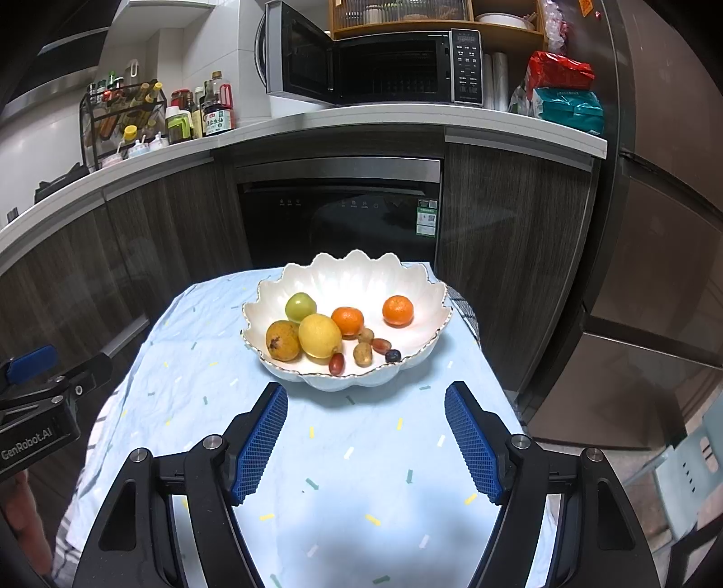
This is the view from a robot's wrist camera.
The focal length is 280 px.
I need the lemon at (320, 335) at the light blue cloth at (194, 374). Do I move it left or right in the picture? left
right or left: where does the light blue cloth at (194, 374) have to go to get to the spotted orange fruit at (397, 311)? right
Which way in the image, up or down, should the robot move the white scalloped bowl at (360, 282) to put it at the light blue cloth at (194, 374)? down
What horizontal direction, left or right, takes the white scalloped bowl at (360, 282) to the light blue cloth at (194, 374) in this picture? left
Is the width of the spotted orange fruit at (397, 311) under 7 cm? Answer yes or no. yes
